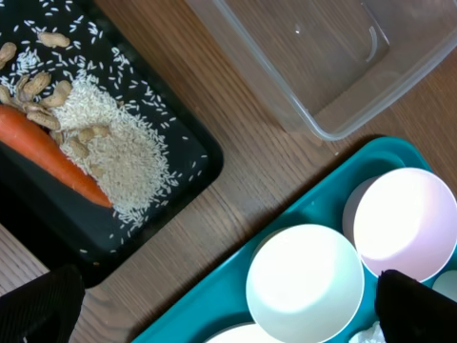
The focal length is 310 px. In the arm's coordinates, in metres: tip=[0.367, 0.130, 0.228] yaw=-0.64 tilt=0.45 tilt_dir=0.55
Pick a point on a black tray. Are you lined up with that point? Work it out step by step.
Black tray: pixel (61, 225)
Going straight down, the gripper lands at: (191, 198)
Error right in the picture ≈ -0.127 m
Error up in the picture ≈ -0.027 m
Picture right, in the arm's axes = (cos(yaw), sin(yaw)) = (cos(-0.64), sin(-0.64)) = (0.802, -0.597)
Picture up, in the arm's axes = (-sin(yaw), cos(yaw)) = (0.597, 0.802)
Move = error right · picture right + error up · picture up = -0.127 · (0.802, -0.597) + (-0.027) · (0.597, 0.802) = (-0.118, 0.054) m
Goal = tip + move = (0.367, 0.130) + (-0.118, 0.054) = (0.249, 0.184) m
Distance to move = √((-0.118)² + 0.054²) = 0.130 m
Lined up (within 0.02 m)? 0.130 ≥ 0.02, so no
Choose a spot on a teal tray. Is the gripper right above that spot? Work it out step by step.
Teal tray: pixel (211, 309)
Going straight down, the gripper lands at: (191, 198)
Error right in the picture ≈ 0.023 m
Error up in the picture ≈ -0.123 m
Picture right, in the arm's axes = (cos(yaw), sin(yaw)) = (cos(-0.64), sin(-0.64)) = (0.802, -0.597)
Picture up, in the arm's axes = (-sin(yaw), cos(yaw)) = (0.597, 0.802)
Move = error right · picture right + error up · picture up = 0.023 · (0.802, -0.597) + (-0.123) · (0.597, 0.802) = (-0.055, -0.112) m
Goal = tip + move = (0.367, 0.130) + (-0.055, -0.112) = (0.312, 0.018) m
Distance to move = √((-0.055)² + (-0.112)²) = 0.125 m
Lined up (within 0.02 m)? 0.125 ≥ 0.02, so no
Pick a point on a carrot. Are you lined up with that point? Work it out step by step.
Carrot: pixel (23, 136)
Going straight down, the gripper lands at: (191, 198)
Error right in the picture ≈ -0.149 m
Error up in the picture ≈ 0.058 m
Picture right, in the arm's axes = (cos(yaw), sin(yaw)) = (cos(-0.64), sin(-0.64)) = (0.802, -0.597)
Picture up, in the arm's axes = (-sin(yaw), cos(yaw)) = (0.597, 0.802)
Move = error right · picture right + error up · picture up = -0.149 · (0.802, -0.597) + 0.058 · (0.597, 0.802) = (-0.085, 0.135) m
Goal = tip + move = (0.367, 0.130) + (-0.085, 0.135) = (0.282, 0.265) m
Distance to move = √((-0.085)² + 0.135²) = 0.160 m
Lined up (within 0.02 m)? 0.160 ≥ 0.02, so no
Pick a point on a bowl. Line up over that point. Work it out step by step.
Bowl: pixel (402, 213)
Going straight down, the gripper lands at: (191, 198)
Error right in the picture ≈ 0.237 m
Error up in the picture ≈ -0.022 m
Picture right, in the arm's axes = (cos(yaw), sin(yaw)) = (cos(-0.64), sin(-0.64)) = (0.802, -0.597)
Picture up, in the arm's axes = (-sin(yaw), cos(yaw)) = (0.597, 0.802)
Move = error right · picture right + error up · picture up = 0.237 · (0.802, -0.597) + (-0.022) · (0.597, 0.802) = (0.177, -0.159) m
Goal = tip + move = (0.367, 0.130) + (0.177, -0.159) = (0.544, -0.029) m
Distance to move = √(0.177² + (-0.159)²) = 0.238 m
Lined up already (within 0.02 m)? 0.238 ≥ 0.02, so no
